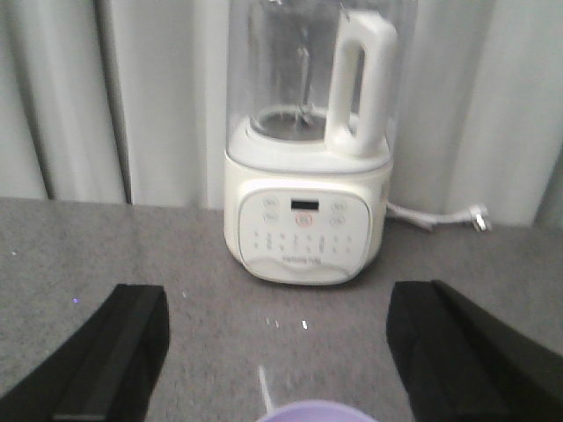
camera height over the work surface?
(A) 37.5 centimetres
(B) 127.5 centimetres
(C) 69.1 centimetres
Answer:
(A) 37.5 centimetres
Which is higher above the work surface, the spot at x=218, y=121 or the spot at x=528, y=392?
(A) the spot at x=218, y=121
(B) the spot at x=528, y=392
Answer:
(B) the spot at x=528, y=392
